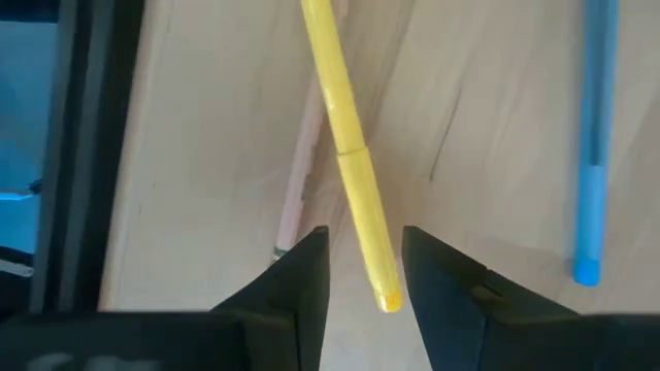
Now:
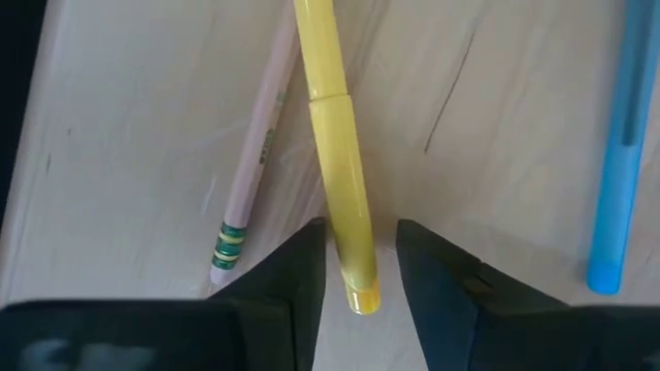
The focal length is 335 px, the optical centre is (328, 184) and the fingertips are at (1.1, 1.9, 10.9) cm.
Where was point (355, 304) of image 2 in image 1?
[382, 304]
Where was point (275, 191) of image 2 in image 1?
[314, 218]
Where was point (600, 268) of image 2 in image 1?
[584, 265]
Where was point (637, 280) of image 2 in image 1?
[615, 273]
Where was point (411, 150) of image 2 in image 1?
[420, 176]
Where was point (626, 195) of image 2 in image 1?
[597, 206]
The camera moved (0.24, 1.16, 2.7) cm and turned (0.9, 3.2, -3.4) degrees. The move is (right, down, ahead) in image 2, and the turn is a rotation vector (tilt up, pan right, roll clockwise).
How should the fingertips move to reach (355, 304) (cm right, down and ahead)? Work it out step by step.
Same point in image 1: (382, 304)
Lens distortion: small
With the camera's turn undone = (382, 304) rotated by (-0.9, -3.2, 3.4) degrees = (356, 312)
Parallax in y = 312 - 304 = 8 px, too small to triangulate
Estimated depth ≈ 9.3 cm
Right of the camera = (x - centre x) · depth / focal length = (355 - 328) · 9.3 / 335 = 0.7 cm
Down from the camera = (y - centre y) · depth / focal length = (304 - 184) · 9.3 / 335 = 3.3 cm
Offset = (right, down, depth) - fingertips = (0.7, 3.3, 9.3) - (1.1, 1.9, 10.9) = (-0.4, 1.4, -1.6) cm
Between the fingers? yes
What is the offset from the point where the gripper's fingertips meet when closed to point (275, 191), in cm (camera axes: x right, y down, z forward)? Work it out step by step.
Same point in image 1: (314, 218)
Lens distortion: small
With the camera's turn undone = (314, 218) rotated by (-0.9, -3.2, 3.4) degrees = (293, 222)
Parallax in y = 222 - 191 = 31 px
Pixels from centre = 222 - 184 = 38 px
Depth = (focal length · move down - pixels from centre · move ahead) / parallax = (335 · 1.16 - 38 · 2.7) / 31 = (388.6 - 102.6) / 31 = 286 / 31 = 9.2 cm
Right of the camera = (x - centre x) · depth / focal length = (275 - 328) · 9.2 / 335 = -1.5 cm
Down from the camera = (y - centre y) · depth / focal length = (191 - 184) · 9.2 / 335 = 0.2 cm
Offset = (right, down, depth) - fingertips = (-1.5, 0.2, 9.2) - (1.1, 1.9, 10.9) = (-2.6, -1.7, -1.7) cm
Between the fingers? no
